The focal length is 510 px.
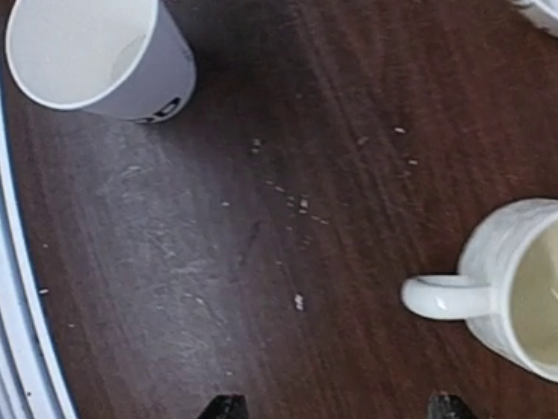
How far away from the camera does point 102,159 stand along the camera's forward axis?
340 millimetres

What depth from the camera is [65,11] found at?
25.9 centimetres

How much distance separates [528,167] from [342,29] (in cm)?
15.1

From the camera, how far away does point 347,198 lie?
317 millimetres

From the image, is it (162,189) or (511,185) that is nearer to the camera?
(511,185)

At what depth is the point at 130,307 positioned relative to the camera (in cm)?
33.5

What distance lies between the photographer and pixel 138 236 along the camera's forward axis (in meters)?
0.335

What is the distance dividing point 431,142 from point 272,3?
14.1cm

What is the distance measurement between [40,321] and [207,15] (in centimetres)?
25.0

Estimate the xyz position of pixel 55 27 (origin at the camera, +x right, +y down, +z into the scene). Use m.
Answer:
(-0.128, -0.098, 0.258)

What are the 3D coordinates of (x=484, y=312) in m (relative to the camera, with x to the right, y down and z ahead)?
(0.099, 0.052, 0.233)

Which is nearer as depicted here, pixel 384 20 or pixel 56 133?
pixel 384 20

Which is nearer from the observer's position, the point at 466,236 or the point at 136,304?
the point at 466,236

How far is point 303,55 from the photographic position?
0.322 m

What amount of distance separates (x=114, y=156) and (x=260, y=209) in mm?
108

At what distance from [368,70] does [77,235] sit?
22.7cm

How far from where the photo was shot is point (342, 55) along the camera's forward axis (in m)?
0.319

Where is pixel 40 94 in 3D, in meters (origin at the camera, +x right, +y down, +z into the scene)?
(-0.119, -0.053, 0.231)

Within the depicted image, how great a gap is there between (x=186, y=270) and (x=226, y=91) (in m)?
0.119

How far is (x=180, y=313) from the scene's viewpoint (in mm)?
330

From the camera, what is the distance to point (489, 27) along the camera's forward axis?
305 millimetres
